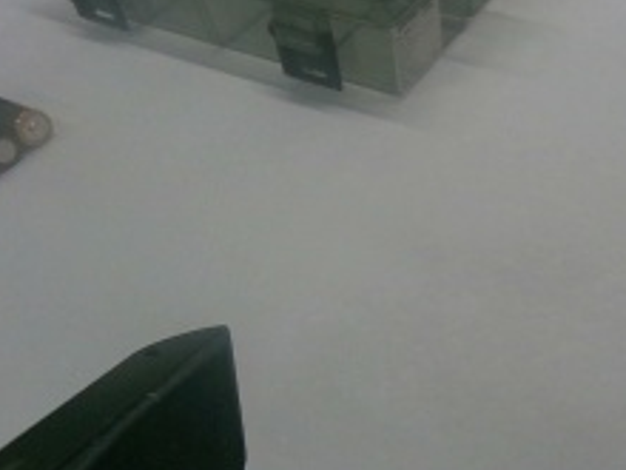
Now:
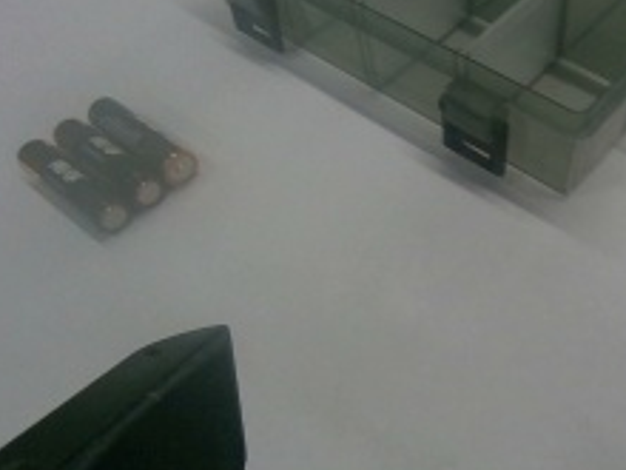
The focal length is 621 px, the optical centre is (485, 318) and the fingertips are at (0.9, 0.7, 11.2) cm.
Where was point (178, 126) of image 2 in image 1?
[27, 97]
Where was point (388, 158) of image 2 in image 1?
[237, 96]
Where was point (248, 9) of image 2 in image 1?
out of view
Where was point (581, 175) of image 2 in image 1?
[411, 76]
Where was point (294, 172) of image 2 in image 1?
[149, 120]
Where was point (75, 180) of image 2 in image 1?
out of view
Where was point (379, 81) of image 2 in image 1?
[223, 39]
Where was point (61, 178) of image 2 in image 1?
out of view
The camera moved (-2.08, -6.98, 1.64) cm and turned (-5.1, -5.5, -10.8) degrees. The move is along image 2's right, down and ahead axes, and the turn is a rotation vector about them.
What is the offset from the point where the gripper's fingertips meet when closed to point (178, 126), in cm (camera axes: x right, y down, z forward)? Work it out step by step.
Same point in image 1: (27, 97)
Lens distortion: small
With the camera's turn undone = (27, 97) rotated by (5.1, 5.5, 10.8) degrees = (149, -28)
Parallax in y = -28 - 126 = -154 px
Pixels from centre = -28 - 318 = -346 px
Depth = (focal length × move down - pixels from centre × move ahead) / parallax = (621 × (-6.98) - (-346) × 1.64) / (-154) = (-4334.58 - (-567.44)) / (-154) = -3767.14 / (-154) = 24.5 cm
Right of the camera = (x - centre x) × depth / focal length = (178 - 485) × 24.5 / 621 = -12.1 cm
Down from the camera = (y - centre y) × depth / focal length = (126 - 318) × 24.5 / 621 = -7.6 cm
From the fingertips = (right, down, depth) - fingertips = (-12.1, -7.6, 24.5) - (0.9, 0.7, 11.2) = (-13.0, -8.3, 13.3) cm
Would closing now pinch that exact spot? no
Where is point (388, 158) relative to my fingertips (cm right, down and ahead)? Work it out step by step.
Same point in image 1: (237, 96)
Lens distortion: small
With the camera's turn undone = (237, 96) rotated by (5.1, 5.5, 10.8) degrees = (346, 1)
Parallax in y = 1 - 158 = -157 px
Pixels from centre = 1 - 318 = -317 px
Depth = (focal length × move down - pixels from centre × move ahead) / parallax = (621 × (-6.98) - (-317) × 1.64) / (-157) = (-4334.58 - (-519.88)) / (-157) = -3814.7 / (-157) = 24.3 cm
Right of the camera = (x - centre x) × depth / focal length = (388 - 485) × 24.3 / 621 = -3.8 cm
Down from the camera = (y - centre y) × depth / focal length = (158 - 318) × 24.3 / 621 = -6.3 cm
From the fingertips = (right, down, depth) - fingertips = (-3.8, -6.3, 24.3) - (0.9, 0.7, 11.2) = (-4.7, -7.0, 13.1) cm
Would closing now pinch that exact spot? no
